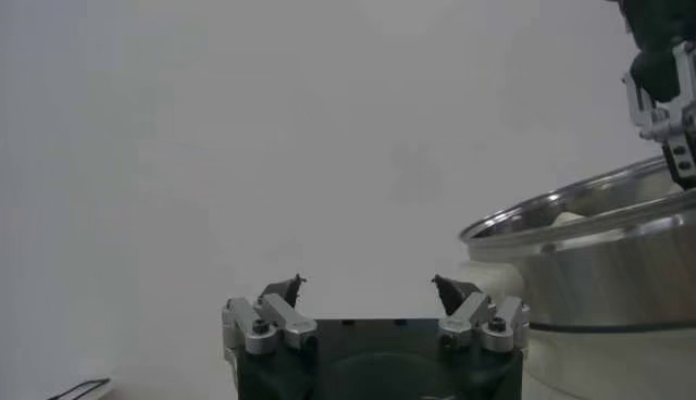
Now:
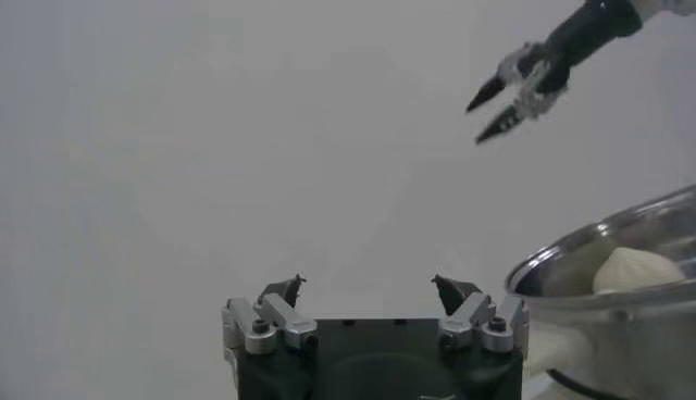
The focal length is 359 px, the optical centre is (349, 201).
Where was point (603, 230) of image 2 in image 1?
[553, 201]
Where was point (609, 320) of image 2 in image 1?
[540, 253]
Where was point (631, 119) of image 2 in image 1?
[595, 109]
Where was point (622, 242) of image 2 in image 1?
[567, 209]
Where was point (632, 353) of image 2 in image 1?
[555, 282]
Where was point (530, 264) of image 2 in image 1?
[486, 223]
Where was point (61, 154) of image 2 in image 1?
[28, 83]
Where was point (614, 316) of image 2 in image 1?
[544, 250]
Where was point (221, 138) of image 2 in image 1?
[200, 85]
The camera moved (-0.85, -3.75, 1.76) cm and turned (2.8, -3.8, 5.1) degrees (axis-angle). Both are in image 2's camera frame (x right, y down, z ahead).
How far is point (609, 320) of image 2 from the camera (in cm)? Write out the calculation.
Match in image 1: (540, 253)
Lens distortion: small
Without the rotation = (540, 253) rotated by (-2.8, 3.8, -5.1) degrees = (578, 254)
Parallax in y = 254 − 320 = -66 px
Pixels from centre = 254 − 201 = 53 px
Depth = (focal length × move down − pixels from centre × move ahead) ÷ parallax = (359 × (-3.75) − 53 × 1.76) ÷ (-66) = (-1346.25 − 93.28) ÷ (-66) = -1439.53 ÷ (-66) = 21.8 cm
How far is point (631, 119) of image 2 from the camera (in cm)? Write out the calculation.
Match in image 1: (595, 109)
Lens distortion: small
Without the rotation = (595, 109) rotated by (-2.8, 3.8, -5.1) degrees = (619, 100)
Parallax in y = 100 − 119 = -19 px
Pixels from centre = 100 − 201 = -101 px
Depth = (focal length × move down − pixels from centre × move ahead) ÷ parallax = (359 × (-3.75) − (-101) × 1.76) ÷ (-19) = (-1346.25 − (-177.76)) ÷ (-19) = -1168.49 ÷ (-19) = 61.5 cm
